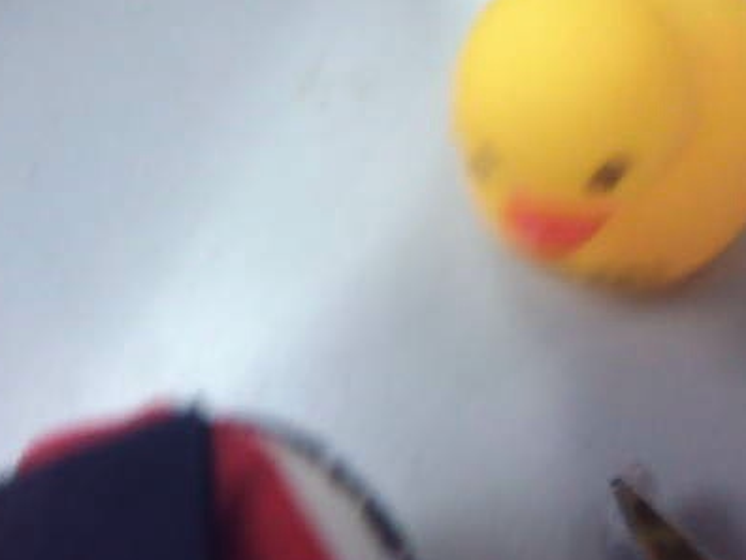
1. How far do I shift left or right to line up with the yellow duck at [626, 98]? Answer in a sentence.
The lateral move that lines the hand up with the yellow duck at [626, 98] is 38 mm to the right.
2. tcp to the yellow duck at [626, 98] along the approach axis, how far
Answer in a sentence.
The approach depth from the fingertips to the yellow duck at [626, 98] is about 20 mm.
